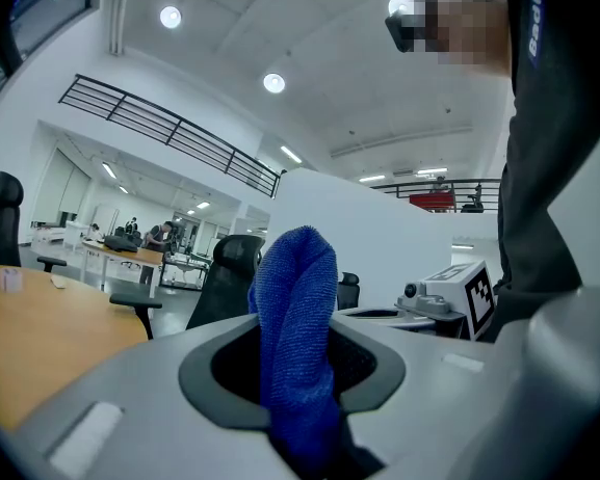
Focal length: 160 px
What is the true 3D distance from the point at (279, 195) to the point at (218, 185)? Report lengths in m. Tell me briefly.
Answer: The distance of the point at (279, 195) from the point at (218, 185) is about 1.682 metres.
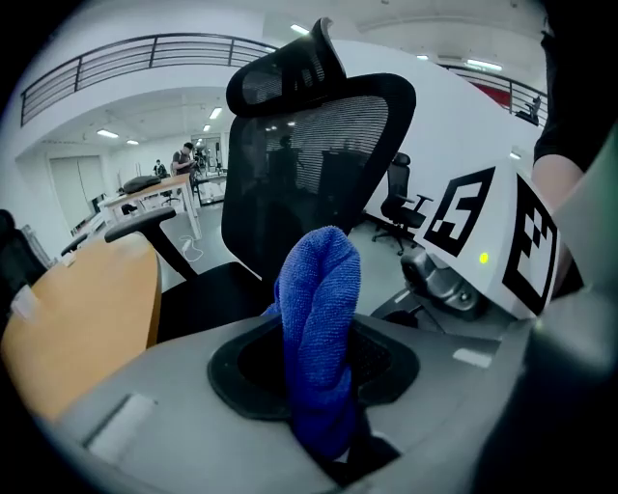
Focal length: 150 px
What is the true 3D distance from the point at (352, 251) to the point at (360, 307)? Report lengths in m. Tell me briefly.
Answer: The distance of the point at (352, 251) from the point at (360, 307) is about 1.165 metres.
